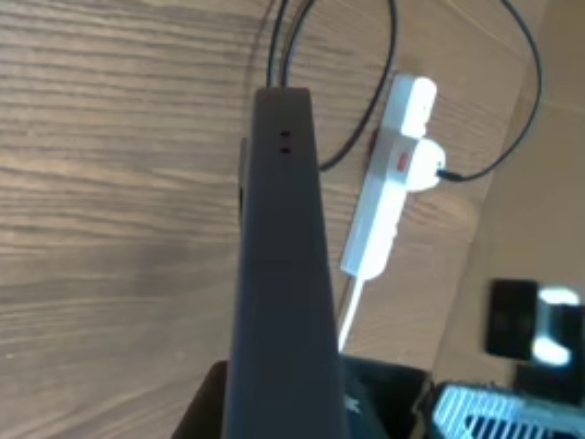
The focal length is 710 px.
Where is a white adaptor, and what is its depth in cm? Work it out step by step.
Location: (407, 158)
Opposite edges: (374, 276), (430, 81)
Apparent span = √((430 - 374)² + (276 - 81)²) = 203 px
Physical span ≈ 20.5 cm
Depth = focal length · physical span / apparent span = 710 · 20.5 / 203 = 71.7 cm
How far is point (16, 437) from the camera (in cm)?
42.5
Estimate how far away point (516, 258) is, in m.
1.023
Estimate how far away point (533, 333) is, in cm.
34.7
